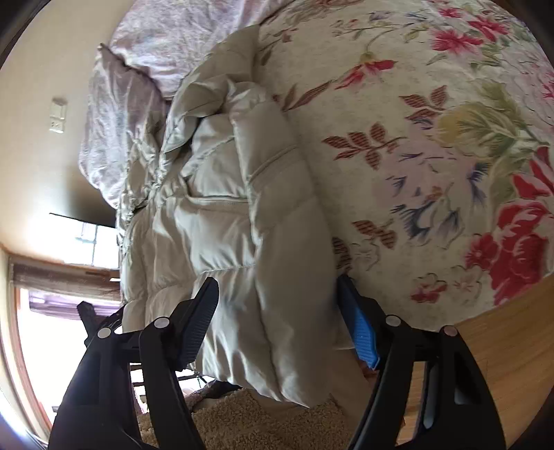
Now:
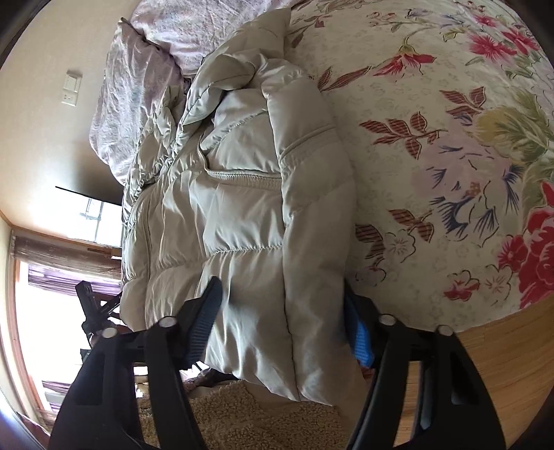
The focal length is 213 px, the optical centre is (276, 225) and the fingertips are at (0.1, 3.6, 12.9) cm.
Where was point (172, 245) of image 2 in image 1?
[165, 266]
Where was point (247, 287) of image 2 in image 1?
[228, 301]
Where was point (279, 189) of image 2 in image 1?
[248, 213]
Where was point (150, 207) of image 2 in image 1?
[141, 231]
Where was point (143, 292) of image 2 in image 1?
[142, 312]
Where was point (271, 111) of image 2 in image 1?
[238, 138]
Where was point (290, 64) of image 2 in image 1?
[256, 86]
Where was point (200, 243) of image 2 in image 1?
[189, 264]
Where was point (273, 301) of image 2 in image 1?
[250, 313]
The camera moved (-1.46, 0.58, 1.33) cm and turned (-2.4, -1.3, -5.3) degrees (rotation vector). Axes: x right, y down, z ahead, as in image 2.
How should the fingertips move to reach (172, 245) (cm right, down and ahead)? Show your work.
Match in image 1: (165, 266)
Lens distortion: too large to triangulate
Depth: about 21.4 cm
Right of the camera: about -11.4 cm
Down from the camera: about 2.2 cm
Offset = (right, down, depth) - fingertips = (-11.4, 2.2, 21.4) - (0.1, 3.6, 12.9) = (-11.5, -1.4, 8.5) cm
Would the fingertips close on that exact spot? no
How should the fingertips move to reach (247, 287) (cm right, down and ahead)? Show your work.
Match in image 1: (228, 301)
Lens distortion: too large to triangulate
Depth: about 11.1 cm
Right of the camera: about -1.6 cm
Down from the camera: about 3.4 cm
Offset = (right, down, depth) - fingertips = (-1.6, 3.4, 11.1) - (0.1, 3.6, 12.9) = (-1.7, -0.2, -1.8) cm
Would the fingertips close on that exact spot? yes
